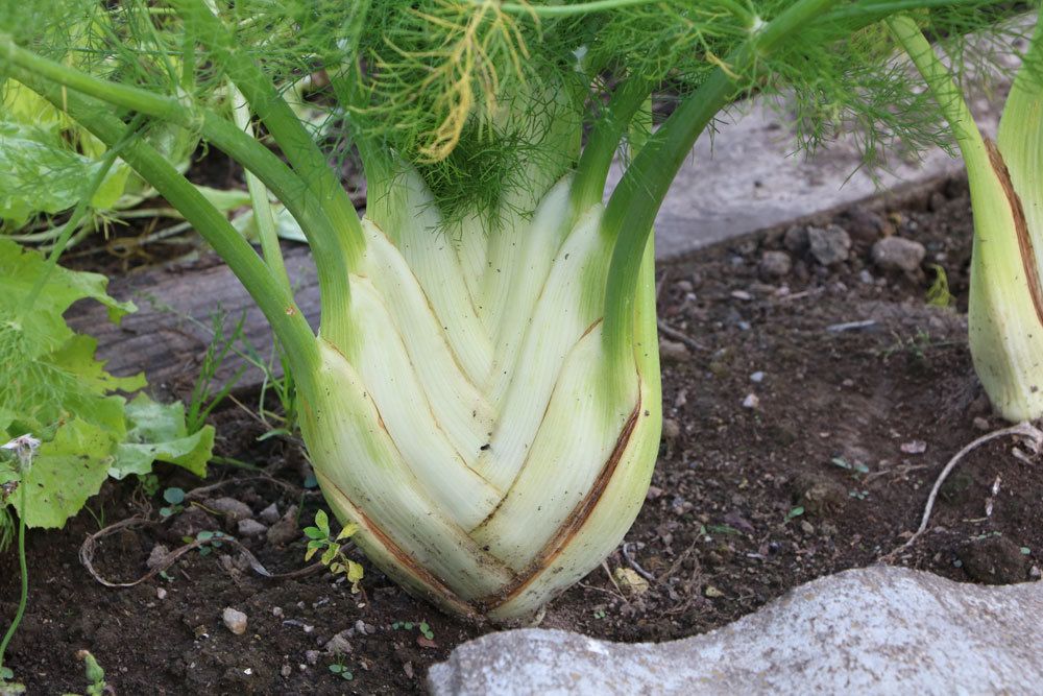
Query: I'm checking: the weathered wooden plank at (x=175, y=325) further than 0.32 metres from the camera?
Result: yes
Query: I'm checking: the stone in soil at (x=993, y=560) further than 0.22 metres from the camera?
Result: yes
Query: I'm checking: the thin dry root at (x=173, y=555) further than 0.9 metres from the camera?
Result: no
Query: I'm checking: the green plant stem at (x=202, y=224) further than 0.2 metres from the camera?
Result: yes
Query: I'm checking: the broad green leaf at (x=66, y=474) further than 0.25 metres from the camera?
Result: yes
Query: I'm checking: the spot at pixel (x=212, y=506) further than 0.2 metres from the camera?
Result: yes
